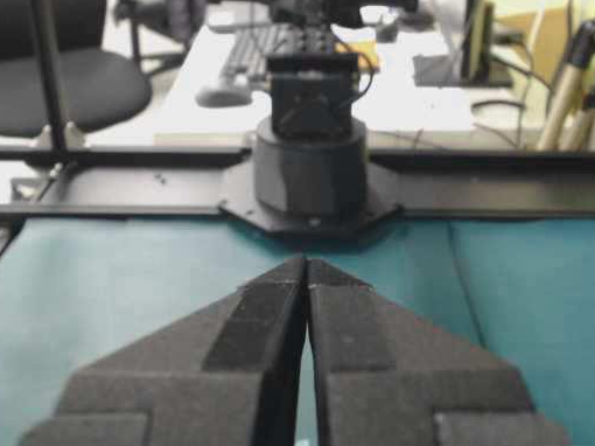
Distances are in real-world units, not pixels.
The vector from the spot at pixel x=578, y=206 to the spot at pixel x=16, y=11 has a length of 115.7 cm.
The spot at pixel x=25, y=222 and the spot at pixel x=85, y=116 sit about 53.0 cm from each other.
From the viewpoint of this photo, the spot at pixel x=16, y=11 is 144.4 cm away.
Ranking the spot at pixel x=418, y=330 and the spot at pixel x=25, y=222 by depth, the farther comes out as the spot at pixel x=25, y=222.
